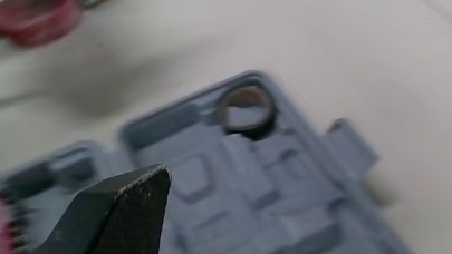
For a two-finger grasp, how wide is the tape roll? ~0.042 meters.
Tell me the distance from the viewpoint to the tape roll. ~0.321 meters.
